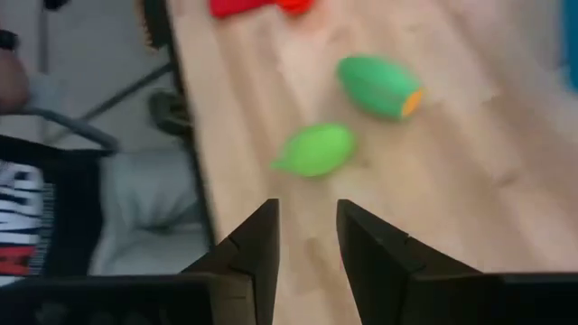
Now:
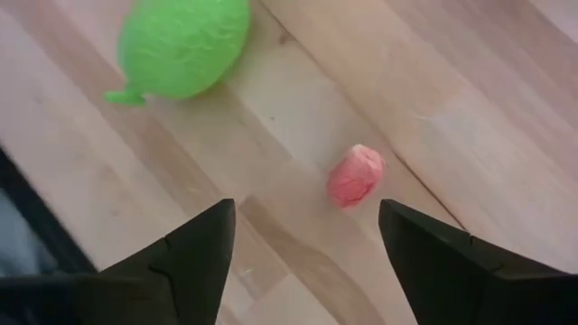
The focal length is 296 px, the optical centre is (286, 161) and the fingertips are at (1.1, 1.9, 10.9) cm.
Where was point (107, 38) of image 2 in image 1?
[281, 136]
